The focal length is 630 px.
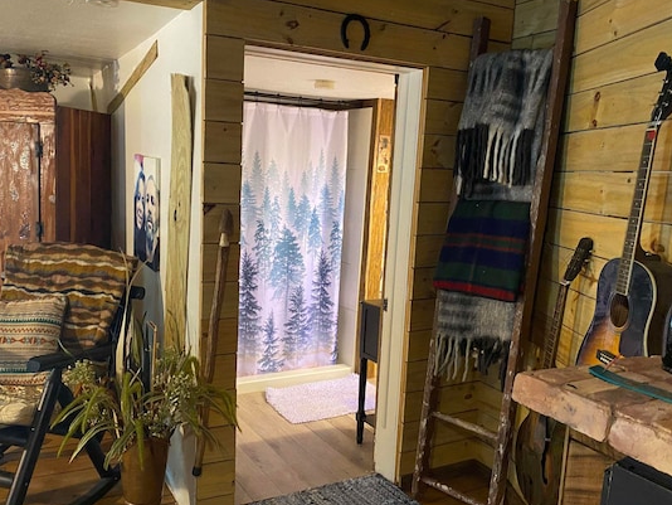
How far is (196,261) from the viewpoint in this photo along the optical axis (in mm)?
2244

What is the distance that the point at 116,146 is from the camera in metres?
3.71

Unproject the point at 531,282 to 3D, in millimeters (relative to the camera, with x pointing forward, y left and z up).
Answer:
(2387, -733, -114)

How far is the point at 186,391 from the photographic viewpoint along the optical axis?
6.93 ft

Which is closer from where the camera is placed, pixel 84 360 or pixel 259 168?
pixel 84 360

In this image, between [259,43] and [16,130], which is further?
[16,130]

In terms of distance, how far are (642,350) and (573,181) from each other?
0.84 m

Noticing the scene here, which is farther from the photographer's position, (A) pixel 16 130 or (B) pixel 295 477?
(A) pixel 16 130

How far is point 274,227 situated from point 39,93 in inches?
61.3

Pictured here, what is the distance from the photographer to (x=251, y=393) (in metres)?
3.95

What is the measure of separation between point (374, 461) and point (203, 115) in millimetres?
1797

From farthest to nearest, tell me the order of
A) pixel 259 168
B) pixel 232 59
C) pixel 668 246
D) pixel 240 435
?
pixel 259 168, pixel 240 435, pixel 232 59, pixel 668 246

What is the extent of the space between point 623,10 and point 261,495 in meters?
2.29

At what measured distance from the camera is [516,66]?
7.82ft

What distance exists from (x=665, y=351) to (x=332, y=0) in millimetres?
1635

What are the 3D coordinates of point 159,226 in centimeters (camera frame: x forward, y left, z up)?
(271, 77, 11)

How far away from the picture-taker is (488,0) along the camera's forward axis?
262 centimetres

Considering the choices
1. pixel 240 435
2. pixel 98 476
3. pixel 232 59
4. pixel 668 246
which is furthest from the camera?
pixel 240 435

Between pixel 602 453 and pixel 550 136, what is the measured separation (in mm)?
1308

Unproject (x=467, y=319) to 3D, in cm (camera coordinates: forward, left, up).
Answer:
(254, -53, -27)

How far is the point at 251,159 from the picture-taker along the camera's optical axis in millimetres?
3911

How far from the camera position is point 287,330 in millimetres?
4173

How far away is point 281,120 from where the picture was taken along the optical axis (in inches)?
157
